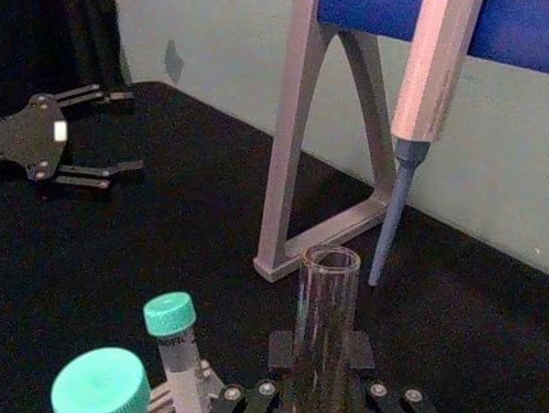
Can you tell how far the point at (x=480, y=113) is from the camera? I need it in cm. Number only.
=> 40.0
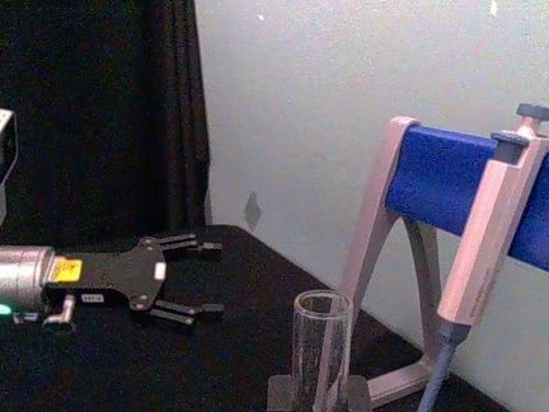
Can you tell how far the point at (x=181, y=120) is from the camera? I need it in cm. Number only.
=> 102.0
